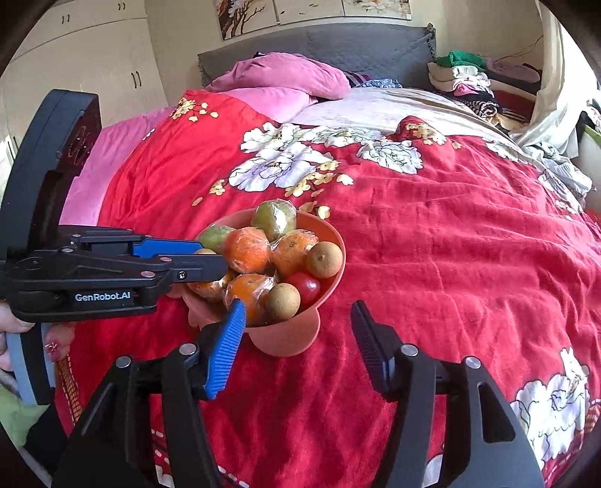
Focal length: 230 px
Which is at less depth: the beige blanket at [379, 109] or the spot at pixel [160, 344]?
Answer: The spot at pixel [160, 344]
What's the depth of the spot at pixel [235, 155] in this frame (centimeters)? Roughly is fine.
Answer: Around 42 centimeters
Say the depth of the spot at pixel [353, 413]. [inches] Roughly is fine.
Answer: Around 4 inches
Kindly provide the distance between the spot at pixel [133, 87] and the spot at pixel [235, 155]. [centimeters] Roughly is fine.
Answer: Around 246 centimeters
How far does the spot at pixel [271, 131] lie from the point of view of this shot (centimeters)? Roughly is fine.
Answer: Around 47 centimeters
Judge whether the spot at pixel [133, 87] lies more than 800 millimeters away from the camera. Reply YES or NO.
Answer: YES
